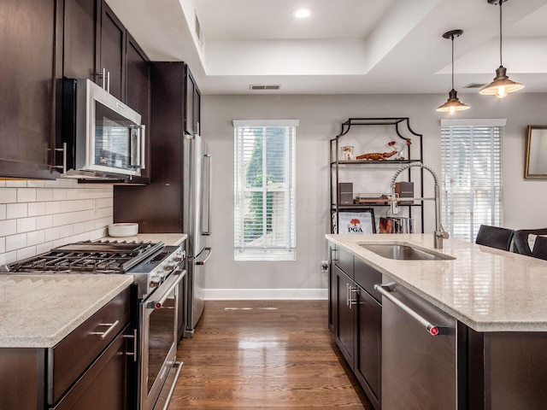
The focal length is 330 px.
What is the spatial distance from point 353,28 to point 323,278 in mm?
2742

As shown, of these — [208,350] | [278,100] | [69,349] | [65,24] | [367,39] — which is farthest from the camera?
[278,100]

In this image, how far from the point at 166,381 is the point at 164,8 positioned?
2343 mm

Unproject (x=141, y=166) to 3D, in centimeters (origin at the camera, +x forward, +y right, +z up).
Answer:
(216, -87, 25)

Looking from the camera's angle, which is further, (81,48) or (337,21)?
(337,21)

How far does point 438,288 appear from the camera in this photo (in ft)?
4.12

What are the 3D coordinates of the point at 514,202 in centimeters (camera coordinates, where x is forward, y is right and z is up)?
(401, 295, 4)

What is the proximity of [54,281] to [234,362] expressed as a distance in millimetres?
1534

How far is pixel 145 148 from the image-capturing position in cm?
281

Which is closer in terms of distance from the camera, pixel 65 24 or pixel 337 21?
pixel 65 24

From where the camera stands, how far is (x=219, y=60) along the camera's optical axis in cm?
333

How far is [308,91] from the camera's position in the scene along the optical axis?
3854 mm

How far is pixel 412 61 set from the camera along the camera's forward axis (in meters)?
3.01

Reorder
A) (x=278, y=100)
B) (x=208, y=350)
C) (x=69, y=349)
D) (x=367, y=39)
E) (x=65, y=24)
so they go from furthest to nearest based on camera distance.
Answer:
(x=278, y=100) > (x=367, y=39) > (x=208, y=350) > (x=65, y=24) > (x=69, y=349)

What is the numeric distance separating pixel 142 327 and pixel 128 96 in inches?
65.8

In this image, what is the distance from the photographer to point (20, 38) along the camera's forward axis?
119cm

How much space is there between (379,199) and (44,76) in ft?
10.6

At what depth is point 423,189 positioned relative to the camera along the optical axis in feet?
13.1

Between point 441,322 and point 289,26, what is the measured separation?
2.89 m

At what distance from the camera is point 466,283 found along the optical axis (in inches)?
53.0

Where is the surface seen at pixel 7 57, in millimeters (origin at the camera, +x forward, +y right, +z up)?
(1129, -917, 508)

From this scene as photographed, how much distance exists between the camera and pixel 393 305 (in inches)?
59.9

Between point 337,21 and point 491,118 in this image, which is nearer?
point 337,21
